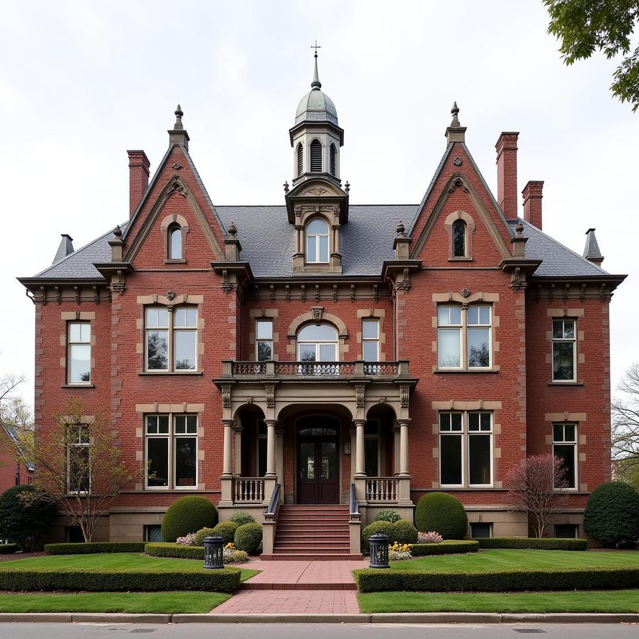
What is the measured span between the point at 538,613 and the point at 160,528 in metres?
16.9

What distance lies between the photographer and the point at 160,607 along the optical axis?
49.5ft

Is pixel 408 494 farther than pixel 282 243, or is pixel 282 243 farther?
pixel 282 243

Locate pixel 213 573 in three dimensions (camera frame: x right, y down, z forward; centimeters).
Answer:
(-235, 565, 1716)

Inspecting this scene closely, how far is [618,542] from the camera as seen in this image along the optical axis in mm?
27564

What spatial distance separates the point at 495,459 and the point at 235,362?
10.3 metres

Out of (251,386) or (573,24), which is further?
(251,386)

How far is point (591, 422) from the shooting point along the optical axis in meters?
29.8

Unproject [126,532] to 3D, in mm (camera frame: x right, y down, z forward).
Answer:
(-7074, 7807, 28273)

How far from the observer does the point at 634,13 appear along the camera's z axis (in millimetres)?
11860

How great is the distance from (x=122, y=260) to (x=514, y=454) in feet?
54.3

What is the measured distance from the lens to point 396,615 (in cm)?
1449

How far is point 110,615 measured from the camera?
14766 millimetres

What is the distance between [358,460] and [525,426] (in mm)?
6567

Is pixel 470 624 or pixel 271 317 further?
pixel 271 317

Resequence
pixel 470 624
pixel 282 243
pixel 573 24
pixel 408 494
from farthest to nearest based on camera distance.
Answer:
pixel 282 243 → pixel 408 494 → pixel 470 624 → pixel 573 24

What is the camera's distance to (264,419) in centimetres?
2846

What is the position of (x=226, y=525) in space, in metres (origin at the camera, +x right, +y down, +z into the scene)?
(-3.09, 6.85, 25.68)

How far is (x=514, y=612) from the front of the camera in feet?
48.0

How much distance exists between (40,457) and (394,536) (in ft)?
42.1

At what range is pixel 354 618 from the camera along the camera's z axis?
14482 millimetres

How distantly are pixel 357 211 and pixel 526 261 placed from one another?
990 cm

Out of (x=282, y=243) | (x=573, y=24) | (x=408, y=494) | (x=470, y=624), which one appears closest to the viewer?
(x=573, y=24)
